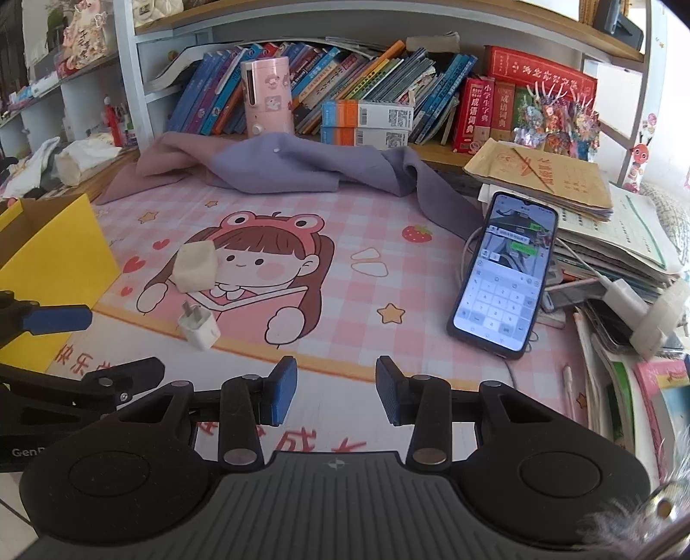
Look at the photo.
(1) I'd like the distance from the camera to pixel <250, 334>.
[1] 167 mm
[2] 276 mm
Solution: [2] 276 mm
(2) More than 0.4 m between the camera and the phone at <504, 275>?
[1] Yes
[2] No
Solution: [2] No
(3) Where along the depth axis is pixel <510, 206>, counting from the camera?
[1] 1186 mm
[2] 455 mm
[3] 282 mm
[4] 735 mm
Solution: [3] 282 mm
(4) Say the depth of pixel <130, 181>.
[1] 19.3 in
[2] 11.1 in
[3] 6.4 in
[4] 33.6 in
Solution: [1] 19.3 in
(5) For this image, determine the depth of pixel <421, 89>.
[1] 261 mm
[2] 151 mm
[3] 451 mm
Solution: [3] 451 mm
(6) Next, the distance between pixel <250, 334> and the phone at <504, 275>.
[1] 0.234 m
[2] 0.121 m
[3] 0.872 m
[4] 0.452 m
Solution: [1] 0.234 m
